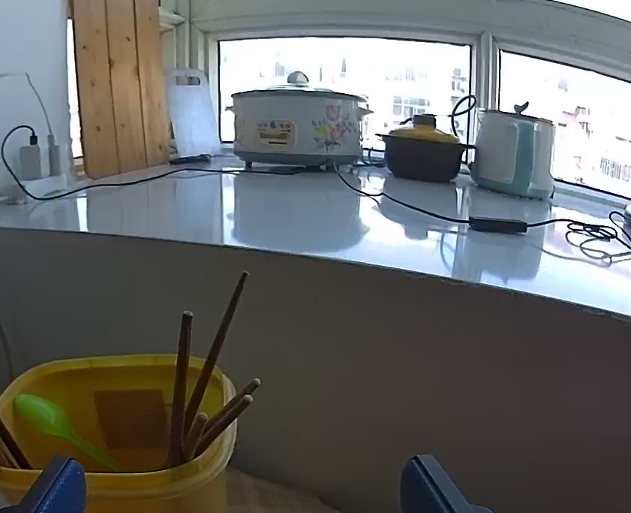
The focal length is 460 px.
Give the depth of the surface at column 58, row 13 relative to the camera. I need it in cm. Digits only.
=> 63.7
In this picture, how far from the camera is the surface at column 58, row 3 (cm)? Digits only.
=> 63.3
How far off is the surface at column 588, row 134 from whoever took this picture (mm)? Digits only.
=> 928
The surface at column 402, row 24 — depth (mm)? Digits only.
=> 942
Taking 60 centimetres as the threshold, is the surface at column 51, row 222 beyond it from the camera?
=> No.
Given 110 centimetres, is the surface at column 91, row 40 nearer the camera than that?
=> Yes.
